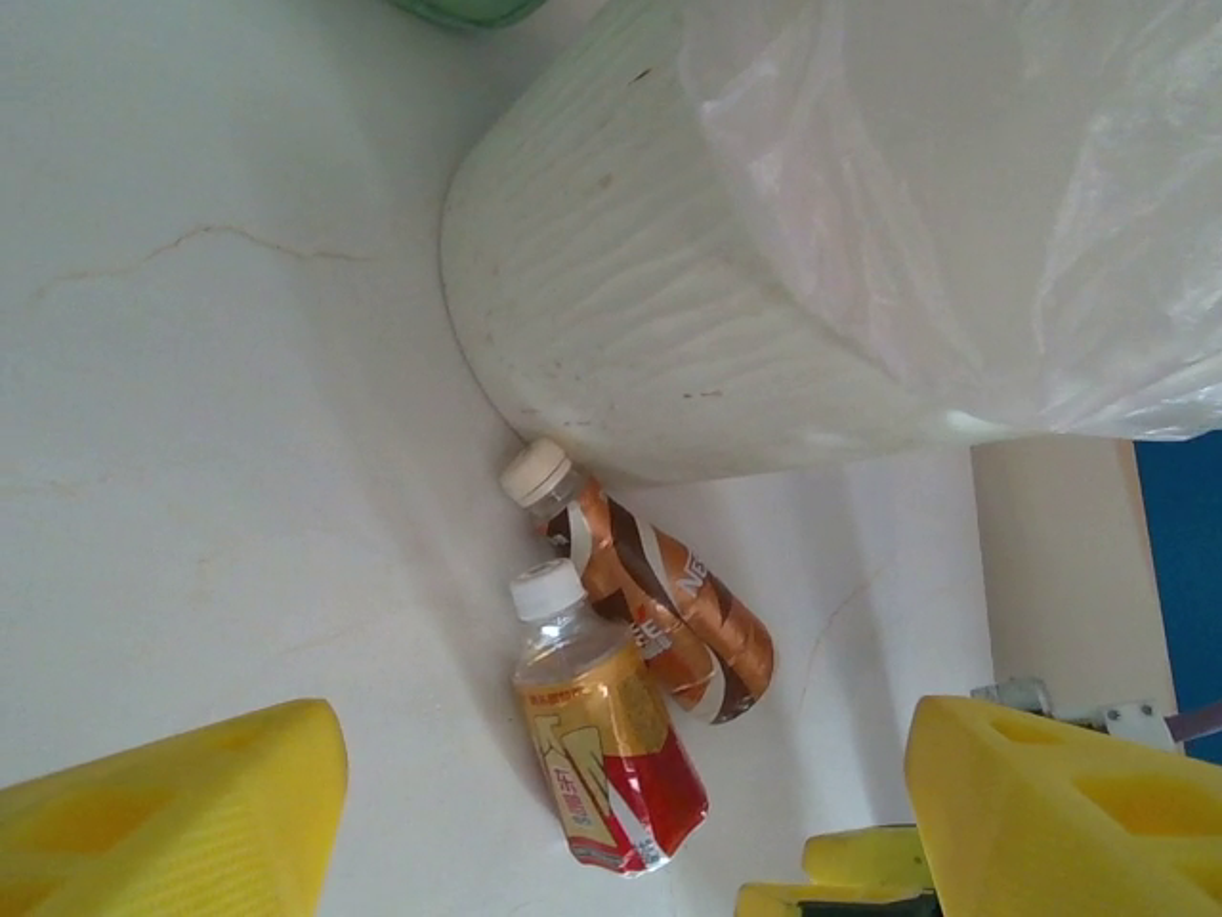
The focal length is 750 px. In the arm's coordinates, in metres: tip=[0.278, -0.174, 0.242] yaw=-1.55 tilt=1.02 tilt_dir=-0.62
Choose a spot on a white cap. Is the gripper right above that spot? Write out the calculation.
White cap: pixel (545, 591)
Where the gripper would land: (156, 708)
Error right in the picture: about 0.133 m
Error up in the picture: about 0.046 m
Picture right, in the arm's axes = (cos(yaw), sin(yaw)) = (cos(-1.55), sin(-1.55)) = (0.021, -1.000)
Picture up, in the arm's axes = (-sin(yaw), cos(yaw)) = (1.000, 0.021)
Move = error right * picture right + error up * picture up = 0.133 * (0.021, -1.000) + 0.046 * (1.000, 0.021) = (0.049, -0.132) m
Target = tip + move = (0.278, -0.174) + (0.049, -0.132) = (0.327, -0.306) m
Length of the move = sqrt(0.049^2 + (-0.132)^2) = 0.141 m
Lined up (within 0.02 m)? 0.141 >= 0.02, so no
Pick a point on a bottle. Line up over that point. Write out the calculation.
Bottle: pixel (625, 784)
Where the gripper would land: (156, 708)
Error right in the picture: about 0.164 m
Error up in the picture: about -0.031 m
Picture right, in the arm's axes = (cos(yaw), sin(yaw)) = (cos(-1.55), sin(-1.55)) = (0.021, -1.000)
Picture up, in the arm's axes = (-sin(yaw), cos(yaw)) = (1.000, 0.021)
Move = error right * picture right + error up * picture up = 0.164 * (0.021, -1.000) + (-0.031) * (1.000, 0.021) = (-0.028, -0.165) m
Target = tip + move = (0.278, -0.174) + (-0.028, -0.165) = (0.250, -0.339) m
Length of the move = sqrt((-0.028)^2 + (-0.165)^2) = 0.167 m
Lined up before moving (within 0.02 m)? 0.167 >= 0.02, so no
